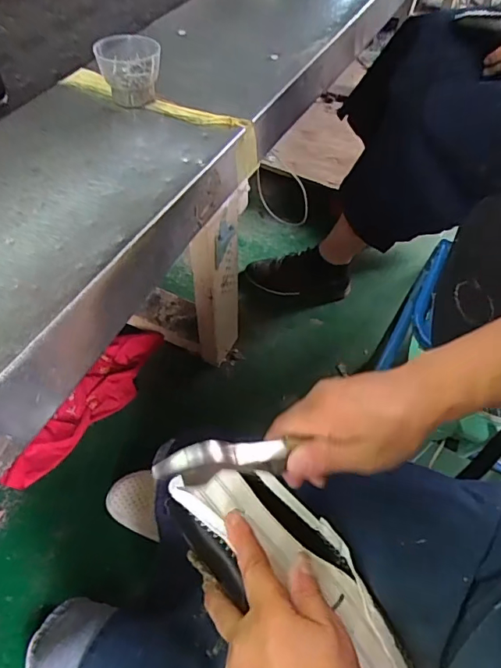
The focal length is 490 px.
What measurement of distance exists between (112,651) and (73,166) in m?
0.404

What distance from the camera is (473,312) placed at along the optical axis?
1.901ft

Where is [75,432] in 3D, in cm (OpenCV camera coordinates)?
(-37.4, 21.1, 104.4)

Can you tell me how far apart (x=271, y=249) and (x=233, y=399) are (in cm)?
51.6

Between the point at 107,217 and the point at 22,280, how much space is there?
0.088 m

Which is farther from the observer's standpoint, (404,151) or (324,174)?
(324,174)

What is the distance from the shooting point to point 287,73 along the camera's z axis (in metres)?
0.590

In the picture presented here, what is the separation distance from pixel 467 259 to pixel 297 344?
0.566 m

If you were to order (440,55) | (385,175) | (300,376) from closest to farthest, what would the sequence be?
(440,55) → (385,175) → (300,376)

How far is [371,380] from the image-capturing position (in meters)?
0.375

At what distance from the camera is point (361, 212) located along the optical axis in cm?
105.8

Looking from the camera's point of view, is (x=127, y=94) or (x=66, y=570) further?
(x=66, y=570)

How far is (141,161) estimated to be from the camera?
1.493 ft

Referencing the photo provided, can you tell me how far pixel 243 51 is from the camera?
0.618m

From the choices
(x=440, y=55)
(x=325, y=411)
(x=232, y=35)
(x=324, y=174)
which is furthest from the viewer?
(x=324, y=174)

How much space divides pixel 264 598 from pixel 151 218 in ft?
0.980

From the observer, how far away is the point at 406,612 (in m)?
0.371

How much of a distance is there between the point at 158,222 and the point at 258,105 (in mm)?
317

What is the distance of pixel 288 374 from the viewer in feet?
3.677

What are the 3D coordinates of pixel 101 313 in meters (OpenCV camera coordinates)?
(-0.115, -0.016, 0.376)

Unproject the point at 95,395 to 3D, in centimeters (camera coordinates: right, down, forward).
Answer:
(-33.8, 13.3, 106.6)

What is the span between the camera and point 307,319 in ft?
4.003

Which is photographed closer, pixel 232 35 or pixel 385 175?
pixel 232 35
